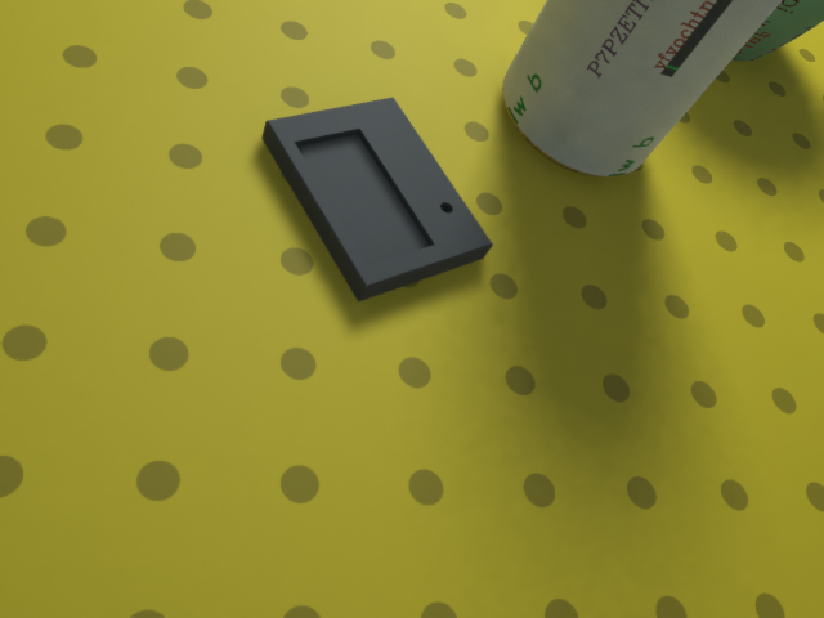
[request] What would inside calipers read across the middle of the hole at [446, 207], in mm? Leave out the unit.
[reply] 5
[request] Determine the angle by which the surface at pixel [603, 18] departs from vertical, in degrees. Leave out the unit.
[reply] 0
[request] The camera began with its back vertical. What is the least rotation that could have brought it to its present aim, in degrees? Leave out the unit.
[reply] 53
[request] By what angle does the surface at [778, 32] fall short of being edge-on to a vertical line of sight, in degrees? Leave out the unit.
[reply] 16
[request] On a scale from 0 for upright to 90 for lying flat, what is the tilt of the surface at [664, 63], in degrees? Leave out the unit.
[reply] 0
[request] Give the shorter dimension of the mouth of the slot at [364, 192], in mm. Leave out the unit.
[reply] 28
